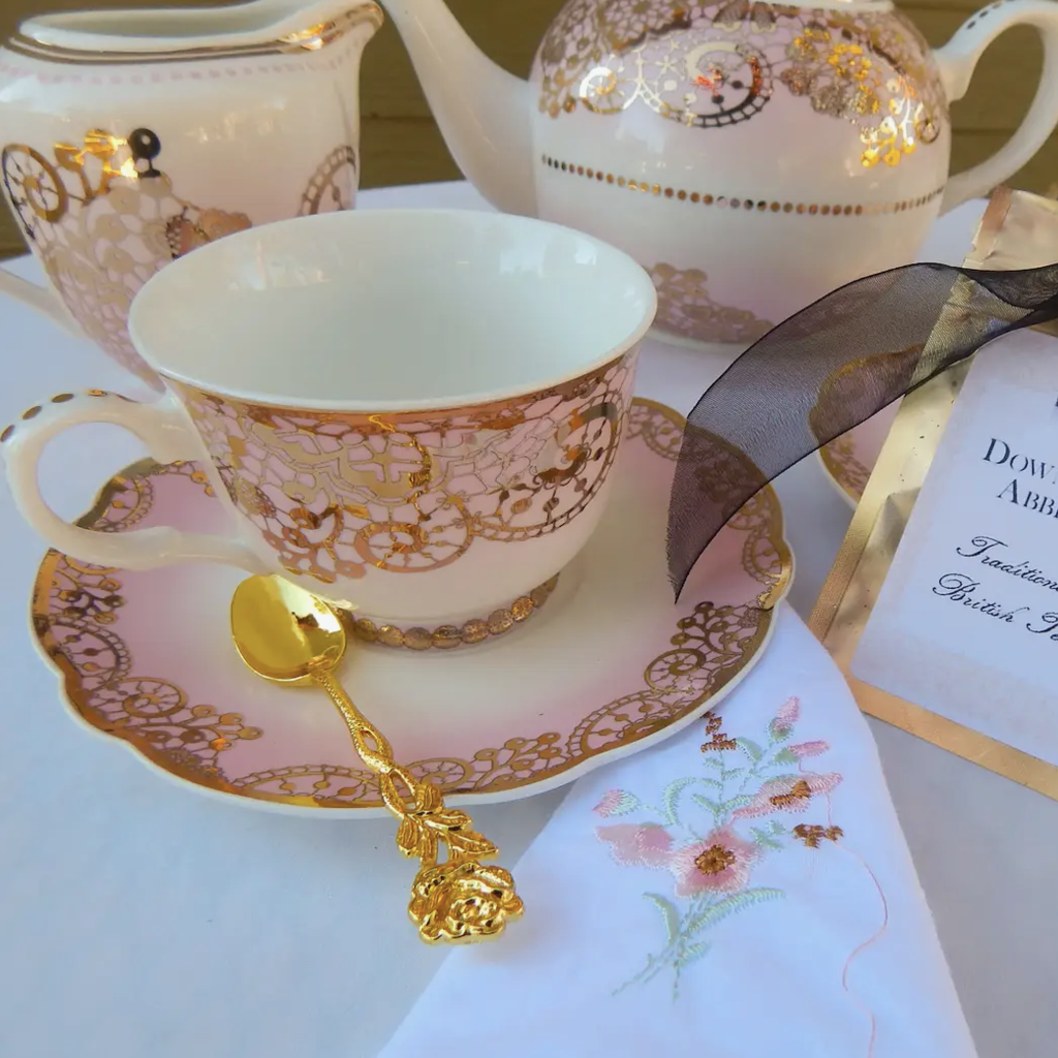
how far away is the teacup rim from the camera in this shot 242 millimeters
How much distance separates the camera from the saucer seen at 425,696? 276 millimeters
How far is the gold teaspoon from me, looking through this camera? 243 millimeters
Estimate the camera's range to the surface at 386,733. 266 millimeters
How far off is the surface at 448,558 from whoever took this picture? 267 millimeters
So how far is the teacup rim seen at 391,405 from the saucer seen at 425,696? 66 millimeters
